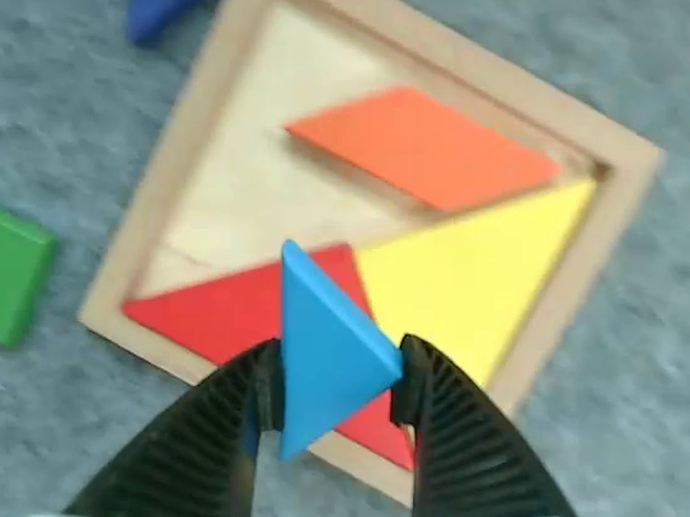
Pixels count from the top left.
Out of the light blue triangle @ (320, 341) and the square wooden tray @ (195, 108), which one is the farther away?
Answer:
square wooden tray
Need depth of the yellow triangle @ (473, 278) from the camera. Give it in inches. Number only.
Answer:
6.2
From where this photo was taken, how far away is the orange parallelogram @ (425, 146) (inches)? Number only.
Answer:
6.1
What's nearer the camera in this picture, pixel (125, 239) or pixel (347, 324)?
Answer:
pixel (347, 324)
Find the distance between the red triangle @ (210, 309) and pixel (614, 142). Give it in inches. Number only.
Answer:
4.7
What's the distance to the red triangle @ (210, 309) from the camera position (inches)? Number only.
Answer:
6.4
What's the distance to pixel (17, 92) from the camera position (inches)? Number only.
Answer:
6.6
Quick one: depth of pixel (137, 302) (inches)? Number only.
Answer:
6.4
